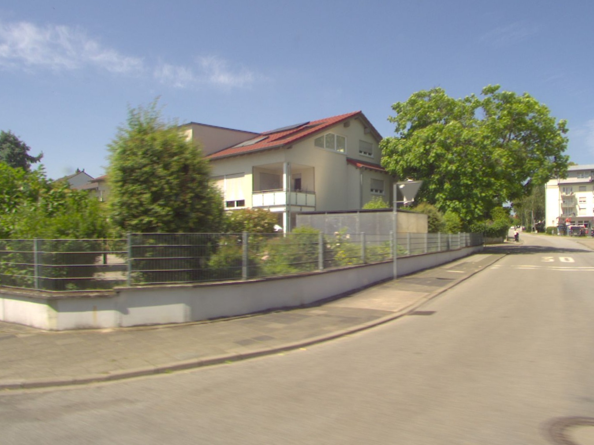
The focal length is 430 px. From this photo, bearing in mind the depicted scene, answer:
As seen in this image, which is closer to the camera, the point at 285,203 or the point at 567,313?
the point at 567,313

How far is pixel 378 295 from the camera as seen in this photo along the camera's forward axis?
10.7m

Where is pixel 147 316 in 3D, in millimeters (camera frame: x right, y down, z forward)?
(-2453, 1501, 7369)

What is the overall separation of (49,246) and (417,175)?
29.9 meters

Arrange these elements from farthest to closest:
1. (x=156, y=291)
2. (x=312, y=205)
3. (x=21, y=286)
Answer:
(x=312, y=205), (x=21, y=286), (x=156, y=291)

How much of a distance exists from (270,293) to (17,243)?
455 cm

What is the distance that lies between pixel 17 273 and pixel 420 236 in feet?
44.3

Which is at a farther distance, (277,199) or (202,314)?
(277,199)

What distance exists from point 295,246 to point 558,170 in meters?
25.1

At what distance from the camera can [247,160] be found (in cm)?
2890

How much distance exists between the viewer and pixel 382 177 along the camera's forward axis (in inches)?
1287

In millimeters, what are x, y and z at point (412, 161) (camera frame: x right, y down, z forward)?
(7909, -4066, 29208)

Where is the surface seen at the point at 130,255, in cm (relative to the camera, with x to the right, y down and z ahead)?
(-270, 53, 737)

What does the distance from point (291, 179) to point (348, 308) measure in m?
21.5

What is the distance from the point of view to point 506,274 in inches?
619

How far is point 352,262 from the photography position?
12104mm

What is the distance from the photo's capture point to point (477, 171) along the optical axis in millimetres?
29315

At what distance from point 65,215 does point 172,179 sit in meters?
2.31

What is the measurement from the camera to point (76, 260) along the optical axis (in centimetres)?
790

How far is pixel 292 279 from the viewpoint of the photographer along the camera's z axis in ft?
29.5

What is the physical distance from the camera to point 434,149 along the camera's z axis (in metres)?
32.0

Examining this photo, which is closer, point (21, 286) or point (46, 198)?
point (21, 286)

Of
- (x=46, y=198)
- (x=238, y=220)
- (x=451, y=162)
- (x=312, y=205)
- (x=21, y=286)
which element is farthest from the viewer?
(x=451, y=162)
